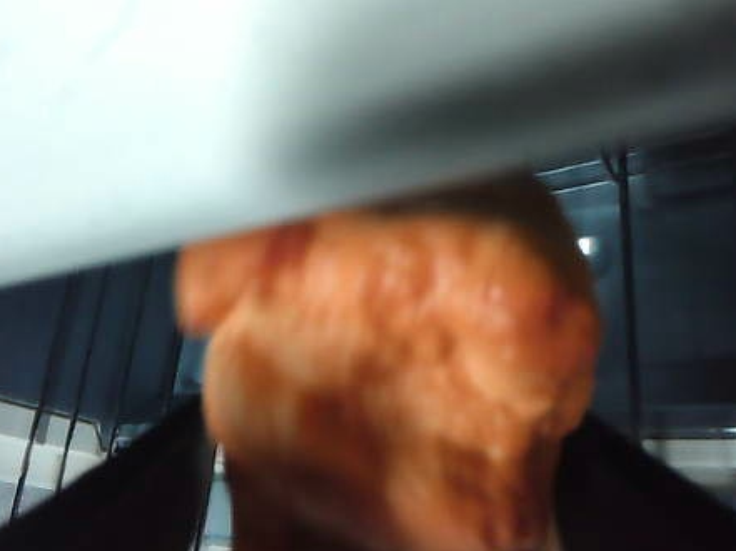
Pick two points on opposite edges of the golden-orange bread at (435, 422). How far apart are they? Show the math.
True size ~ 4.4 cm
Endpoints: (228, 456), (589, 397)
Size in the image = sqrt((589 - 228)**2 + (456 - 397)**2) = 366 px
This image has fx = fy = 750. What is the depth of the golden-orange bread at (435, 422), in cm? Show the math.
Depth = focal length * true size / size in the image = 750 * 4.4 / 366 = 9.0 cm
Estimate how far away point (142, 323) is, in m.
0.30
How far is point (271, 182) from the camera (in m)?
0.06
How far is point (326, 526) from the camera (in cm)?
9.1
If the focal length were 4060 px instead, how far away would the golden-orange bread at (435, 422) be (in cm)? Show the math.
Depth = focal length * true size / size in the image = 4060 * 4.4 / 366 = 48.8 cm
